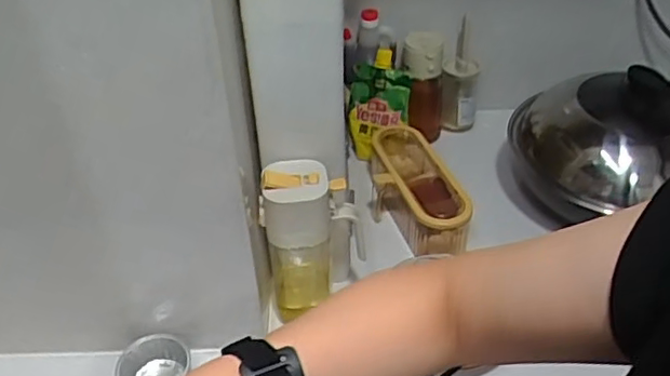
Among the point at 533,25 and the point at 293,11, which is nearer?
the point at 293,11

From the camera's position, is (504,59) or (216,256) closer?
(216,256)

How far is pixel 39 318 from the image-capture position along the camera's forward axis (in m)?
0.71

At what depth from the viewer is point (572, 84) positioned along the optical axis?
90.1 centimetres

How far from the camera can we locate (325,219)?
0.68 m

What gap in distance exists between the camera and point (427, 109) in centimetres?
100.1

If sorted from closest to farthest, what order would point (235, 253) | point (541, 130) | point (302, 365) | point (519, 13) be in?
1. point (302, 365)
2. point (235, 253)
3. point (541, 130)
4. point (519, 13)

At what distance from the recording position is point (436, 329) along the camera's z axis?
395 mm

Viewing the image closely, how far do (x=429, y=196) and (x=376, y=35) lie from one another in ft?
0.88

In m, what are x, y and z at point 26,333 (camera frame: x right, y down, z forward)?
(-0.348, 0.164, 0.720)

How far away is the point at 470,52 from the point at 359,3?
7.79 inches

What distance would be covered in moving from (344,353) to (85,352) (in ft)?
1.53

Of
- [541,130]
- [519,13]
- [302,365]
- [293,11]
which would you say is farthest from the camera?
[519,13]

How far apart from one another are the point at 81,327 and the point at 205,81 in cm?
36.2

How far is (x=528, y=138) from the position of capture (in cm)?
87.8

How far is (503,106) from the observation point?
1088 mm

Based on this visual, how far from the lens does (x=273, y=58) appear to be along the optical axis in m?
0.63

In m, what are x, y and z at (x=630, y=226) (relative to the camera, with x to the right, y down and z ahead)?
(0.147, 0.019, 0.317)

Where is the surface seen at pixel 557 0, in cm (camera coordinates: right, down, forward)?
(34.5, -29.1, 99.3)

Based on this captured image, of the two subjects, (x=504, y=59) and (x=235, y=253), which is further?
(x=504, y=59)

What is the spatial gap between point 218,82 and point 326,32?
5.54 inches

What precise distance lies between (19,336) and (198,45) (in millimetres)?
432

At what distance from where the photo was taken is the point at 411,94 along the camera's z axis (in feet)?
3.10
